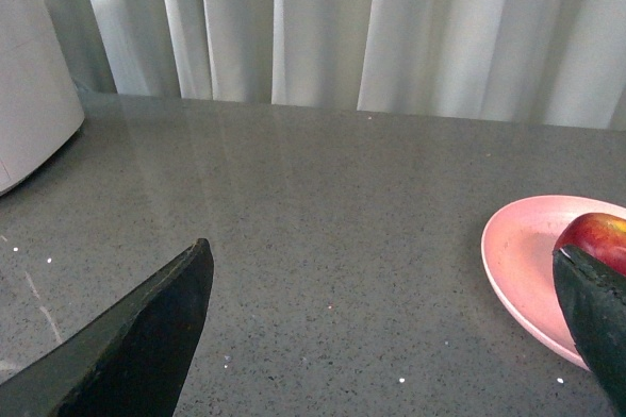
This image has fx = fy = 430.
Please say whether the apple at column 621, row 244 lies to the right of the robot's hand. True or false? true
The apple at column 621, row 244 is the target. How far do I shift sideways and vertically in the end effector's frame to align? The gripper should go 0.229 meters to the right and 0.164 meters down.
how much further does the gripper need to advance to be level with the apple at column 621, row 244 It's 0.198 meters.
